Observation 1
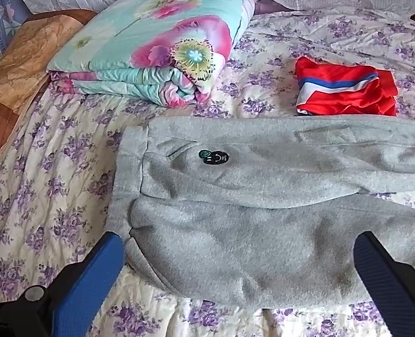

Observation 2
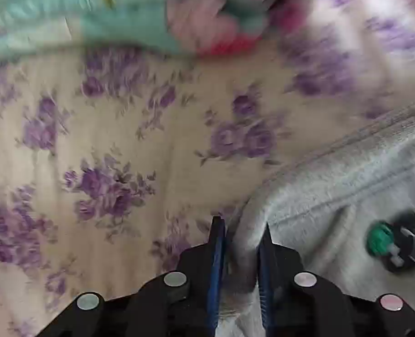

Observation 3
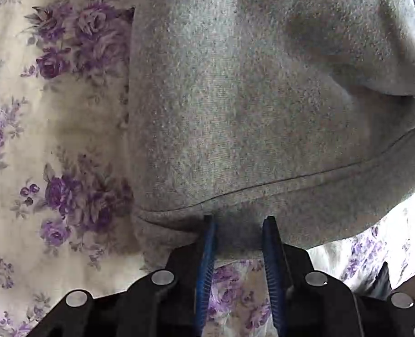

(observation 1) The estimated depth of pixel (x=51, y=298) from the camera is 7 cm.
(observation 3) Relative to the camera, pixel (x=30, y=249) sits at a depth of 12 cm.
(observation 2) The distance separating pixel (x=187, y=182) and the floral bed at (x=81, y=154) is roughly 8 cm.
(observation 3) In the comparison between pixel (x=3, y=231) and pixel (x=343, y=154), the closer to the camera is pixel (x=3, y=231).
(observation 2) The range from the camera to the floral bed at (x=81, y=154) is 19 cm.
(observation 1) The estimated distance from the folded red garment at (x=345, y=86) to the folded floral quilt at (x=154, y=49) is 40 cm.
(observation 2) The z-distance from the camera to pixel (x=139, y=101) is 19 cm.
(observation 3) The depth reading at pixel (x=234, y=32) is 12 cm.
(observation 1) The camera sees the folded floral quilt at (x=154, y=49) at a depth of 50 cm.
